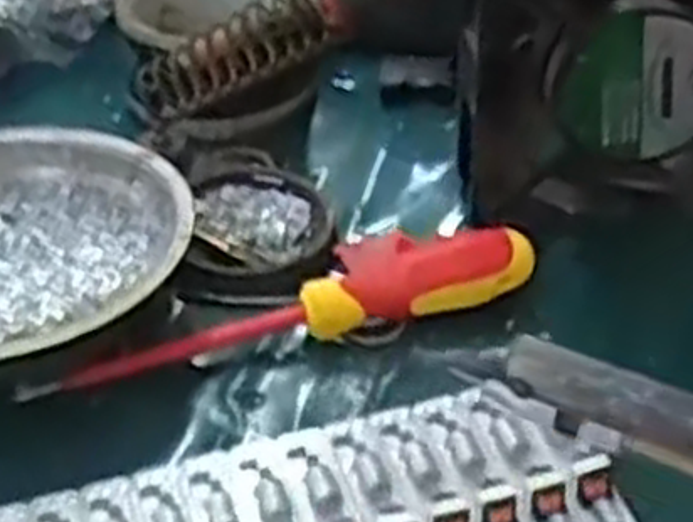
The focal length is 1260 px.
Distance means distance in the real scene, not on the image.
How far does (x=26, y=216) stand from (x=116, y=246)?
0.147 feet

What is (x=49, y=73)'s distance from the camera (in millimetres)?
580

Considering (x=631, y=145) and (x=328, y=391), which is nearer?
(x=328, y=391)

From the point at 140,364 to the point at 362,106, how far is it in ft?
0.827

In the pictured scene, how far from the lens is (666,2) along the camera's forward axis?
0.433m

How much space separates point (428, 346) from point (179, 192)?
0.337 ft

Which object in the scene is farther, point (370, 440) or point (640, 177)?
point (640, 177)

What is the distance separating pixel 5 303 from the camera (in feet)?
1.424

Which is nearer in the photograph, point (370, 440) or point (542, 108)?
point (370, 440)

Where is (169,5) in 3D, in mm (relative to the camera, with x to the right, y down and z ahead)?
(-83, -119, 583)

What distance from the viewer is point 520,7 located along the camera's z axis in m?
0.429

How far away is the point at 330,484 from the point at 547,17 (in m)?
0.174

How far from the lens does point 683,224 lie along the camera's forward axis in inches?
19.22

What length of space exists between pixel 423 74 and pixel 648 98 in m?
0.146

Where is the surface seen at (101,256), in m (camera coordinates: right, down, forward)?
(-0.087, -0.002, 0.452)

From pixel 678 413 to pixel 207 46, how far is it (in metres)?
0.267

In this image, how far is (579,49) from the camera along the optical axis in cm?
43.6

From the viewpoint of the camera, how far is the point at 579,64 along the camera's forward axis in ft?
1.444

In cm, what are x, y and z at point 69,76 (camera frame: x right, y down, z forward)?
(-12.7, -8.5, 57.9)

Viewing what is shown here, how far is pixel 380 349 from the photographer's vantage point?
43.3cm

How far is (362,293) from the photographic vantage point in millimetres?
437
